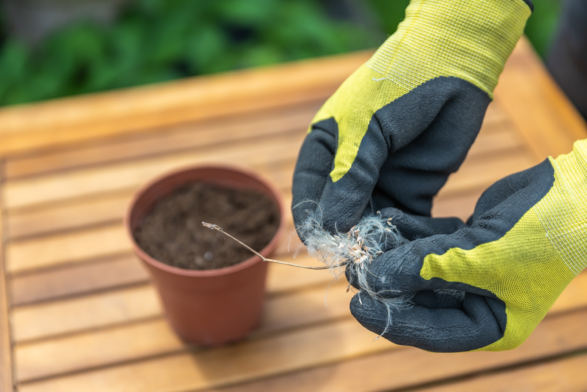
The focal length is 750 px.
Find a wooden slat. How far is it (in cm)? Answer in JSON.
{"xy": [117, 201], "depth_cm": 70.8}
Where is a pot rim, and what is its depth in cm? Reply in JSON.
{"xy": [216, 270], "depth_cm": 53.8}
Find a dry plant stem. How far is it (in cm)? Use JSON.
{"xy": [259, 255], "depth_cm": 49.1}
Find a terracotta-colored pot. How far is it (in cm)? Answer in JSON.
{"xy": [207, 288], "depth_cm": 54.9}
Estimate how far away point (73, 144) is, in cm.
75.7
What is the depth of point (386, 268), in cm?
44.8
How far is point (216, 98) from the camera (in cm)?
80.0
